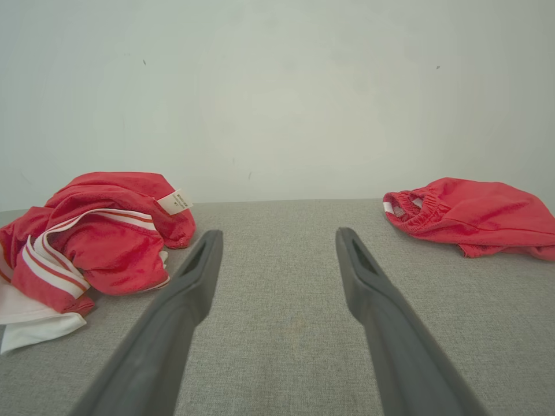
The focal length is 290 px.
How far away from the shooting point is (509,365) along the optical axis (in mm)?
185

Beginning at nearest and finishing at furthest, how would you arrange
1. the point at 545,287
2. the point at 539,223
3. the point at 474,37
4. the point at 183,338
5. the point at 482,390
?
1. the point at 183,338
2. the point at 482,390
3. the point at 545,287
4. the point at 539,223
5. the point at 474,37

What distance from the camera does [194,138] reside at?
645 millimetres

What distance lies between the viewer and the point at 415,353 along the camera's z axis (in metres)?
0.06

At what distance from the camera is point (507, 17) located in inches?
19.52

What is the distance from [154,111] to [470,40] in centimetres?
64.1

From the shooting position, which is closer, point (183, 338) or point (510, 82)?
point (183, 338)

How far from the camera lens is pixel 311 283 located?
276 mm

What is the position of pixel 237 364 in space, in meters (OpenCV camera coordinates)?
(-0.030, 0.118, 0.204)

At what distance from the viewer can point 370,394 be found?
17.7 cm

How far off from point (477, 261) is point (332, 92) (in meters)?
0.42

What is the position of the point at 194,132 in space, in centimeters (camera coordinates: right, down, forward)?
(-18.1, -16.4, 64.0)

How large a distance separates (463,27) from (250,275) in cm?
58.8

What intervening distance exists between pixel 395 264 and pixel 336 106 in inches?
15.62

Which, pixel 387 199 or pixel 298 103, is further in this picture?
pixel 298 103

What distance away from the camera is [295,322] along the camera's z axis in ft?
0.77

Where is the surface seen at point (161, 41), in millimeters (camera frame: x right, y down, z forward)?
(-227, -327, 583)

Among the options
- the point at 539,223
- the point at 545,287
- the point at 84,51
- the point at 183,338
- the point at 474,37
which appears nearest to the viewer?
the point at 183,338

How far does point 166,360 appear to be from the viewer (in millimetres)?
63

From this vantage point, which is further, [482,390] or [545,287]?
[545,287]

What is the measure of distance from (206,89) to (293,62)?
0.18m

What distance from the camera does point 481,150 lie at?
1.903ft

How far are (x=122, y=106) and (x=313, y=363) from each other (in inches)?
25.96
